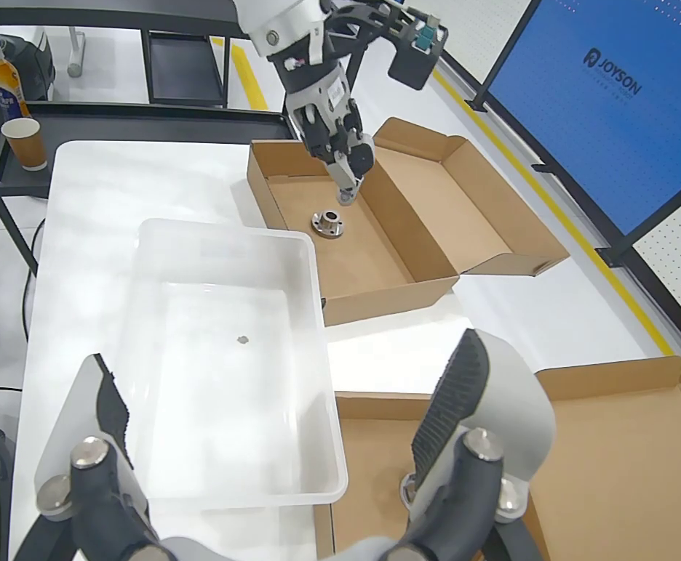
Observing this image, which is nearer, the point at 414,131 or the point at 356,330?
the point at 356,330

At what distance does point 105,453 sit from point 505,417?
9.0 cm

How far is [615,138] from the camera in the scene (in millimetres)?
1905

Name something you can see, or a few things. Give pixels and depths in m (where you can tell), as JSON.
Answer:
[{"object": "clear plastic tray", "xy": [233, 285]}, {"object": "flanged metal hub", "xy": [329, 222], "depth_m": 0.565}]

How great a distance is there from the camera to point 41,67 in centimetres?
132.3

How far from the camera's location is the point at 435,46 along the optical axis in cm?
32.4

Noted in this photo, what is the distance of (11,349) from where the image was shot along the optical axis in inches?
35.09

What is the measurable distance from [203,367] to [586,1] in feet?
8.527

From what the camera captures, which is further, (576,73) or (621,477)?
(576,73)

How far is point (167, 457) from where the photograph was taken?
306mm

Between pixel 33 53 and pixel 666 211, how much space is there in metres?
2.830

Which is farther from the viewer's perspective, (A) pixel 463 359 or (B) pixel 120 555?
(A) pixel 463 359

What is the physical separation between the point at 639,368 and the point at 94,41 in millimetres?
2831

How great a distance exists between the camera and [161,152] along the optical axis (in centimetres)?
56.4

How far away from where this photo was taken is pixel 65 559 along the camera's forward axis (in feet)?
0.198

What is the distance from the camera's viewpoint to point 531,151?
92.93 inches

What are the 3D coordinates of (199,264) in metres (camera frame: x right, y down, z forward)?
(-0.185, -0.017, 0.436)

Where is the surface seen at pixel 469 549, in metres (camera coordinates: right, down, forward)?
(0.024, 0.049, 0.061)
